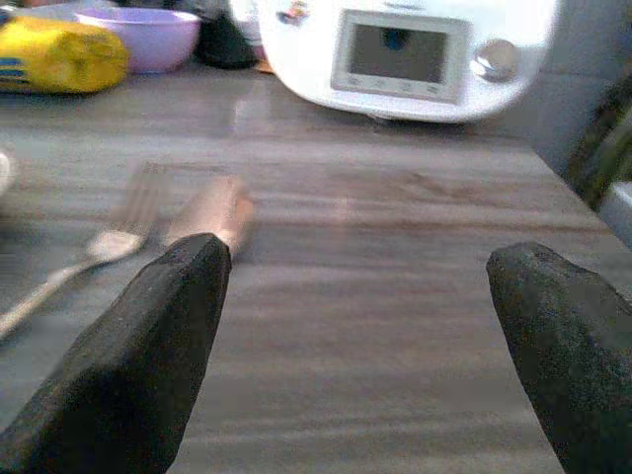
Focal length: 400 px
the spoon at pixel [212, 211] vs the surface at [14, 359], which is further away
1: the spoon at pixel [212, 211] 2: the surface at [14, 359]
1: the spoon at pixel [212, 211]
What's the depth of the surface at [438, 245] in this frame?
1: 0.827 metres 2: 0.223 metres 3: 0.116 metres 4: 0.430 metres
2: 0.223 metres
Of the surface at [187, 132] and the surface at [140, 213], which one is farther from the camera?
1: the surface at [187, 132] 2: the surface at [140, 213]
1: the surface at [187, 132]
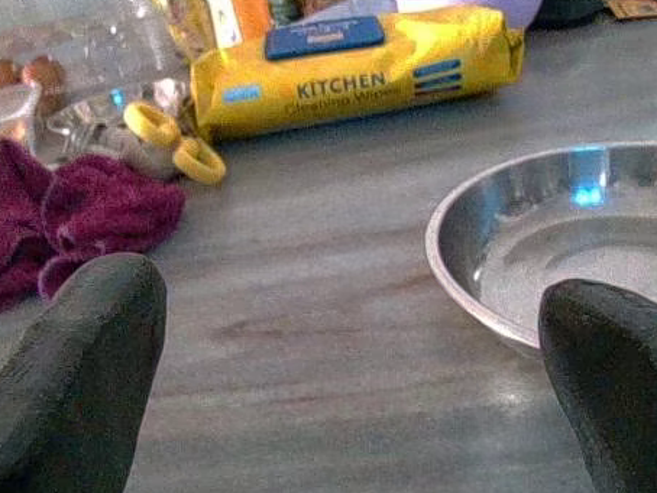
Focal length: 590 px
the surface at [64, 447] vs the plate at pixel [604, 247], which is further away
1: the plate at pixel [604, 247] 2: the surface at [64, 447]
1: the plate at pixel [604, 247]
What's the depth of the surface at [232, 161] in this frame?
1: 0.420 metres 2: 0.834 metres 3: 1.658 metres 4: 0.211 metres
1: 0.420 metres
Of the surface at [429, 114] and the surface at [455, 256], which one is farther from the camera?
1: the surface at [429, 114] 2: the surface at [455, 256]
1: the surface at [429, 114]
